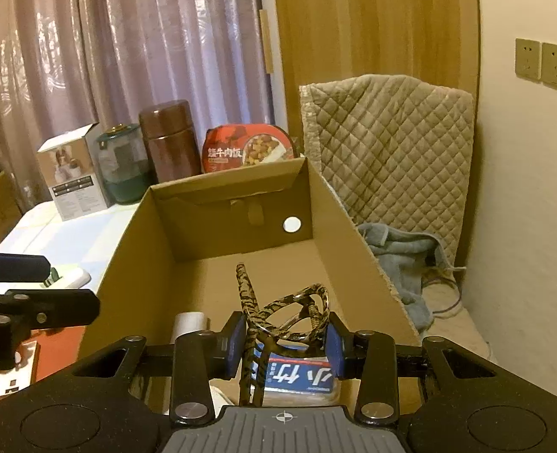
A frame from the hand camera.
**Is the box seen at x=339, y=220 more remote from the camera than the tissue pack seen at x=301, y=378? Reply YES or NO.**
YES

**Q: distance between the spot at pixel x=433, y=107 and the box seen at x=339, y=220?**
roughly 50.6 cm

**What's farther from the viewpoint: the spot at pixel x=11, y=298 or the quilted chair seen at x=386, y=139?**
the quilted chair seen at x=386, y=139

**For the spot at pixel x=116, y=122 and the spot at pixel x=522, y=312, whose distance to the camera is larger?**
the spot at pixel x=116, y=122

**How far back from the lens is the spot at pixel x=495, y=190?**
roughly 66.9 cm

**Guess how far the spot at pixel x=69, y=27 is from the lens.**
roughly 111.7 cm

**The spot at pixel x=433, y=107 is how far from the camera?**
roughly 61.9 cm

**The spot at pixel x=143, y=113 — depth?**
roughly 58.1 cm

